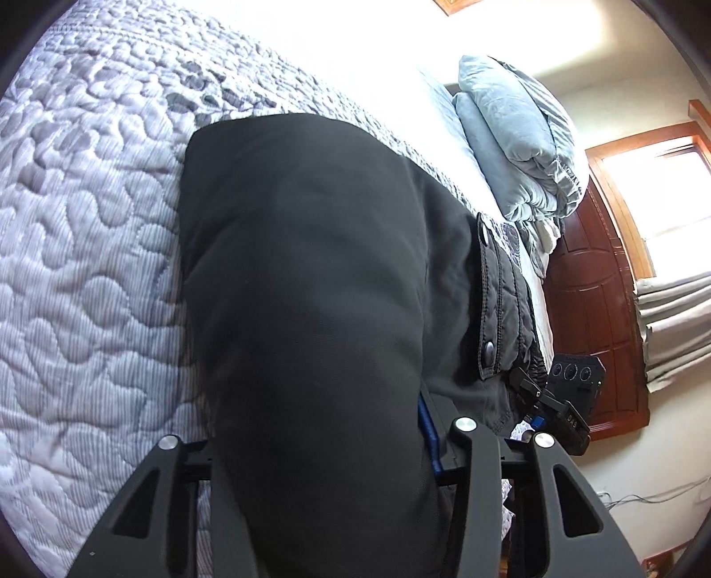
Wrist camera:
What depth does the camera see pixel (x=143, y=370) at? 9 cm
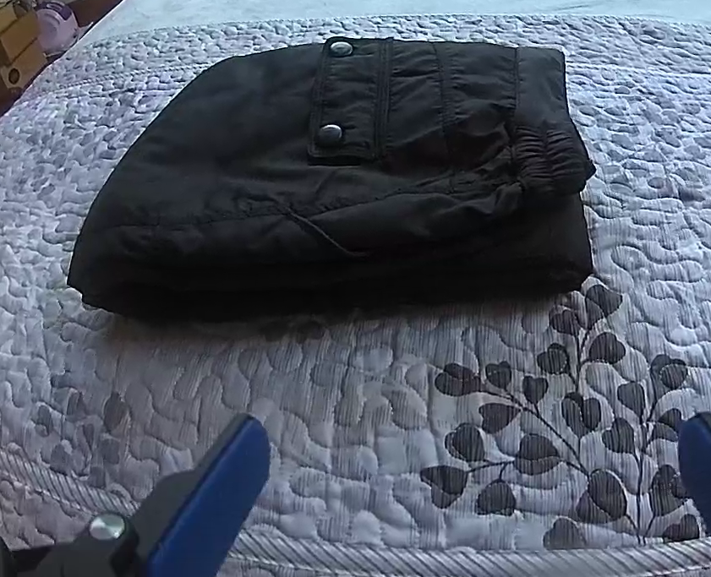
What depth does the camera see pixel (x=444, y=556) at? 23 cm
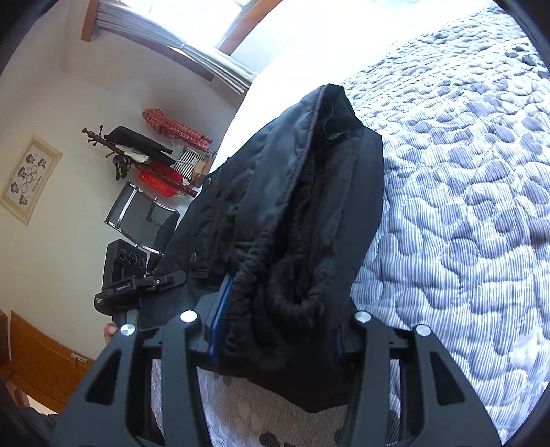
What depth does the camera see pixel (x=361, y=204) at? 11 cm
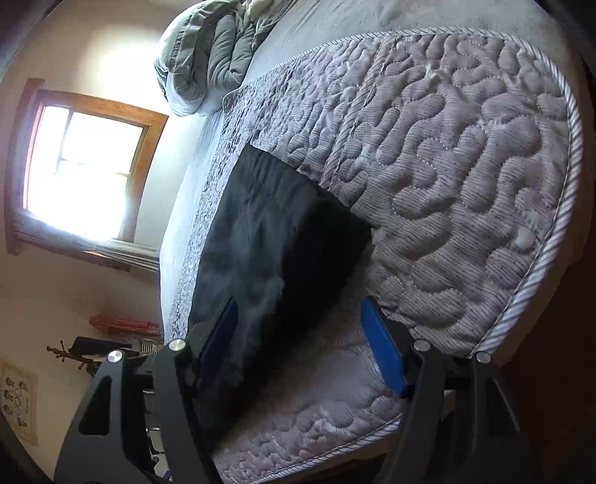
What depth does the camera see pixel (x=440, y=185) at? 10 cm
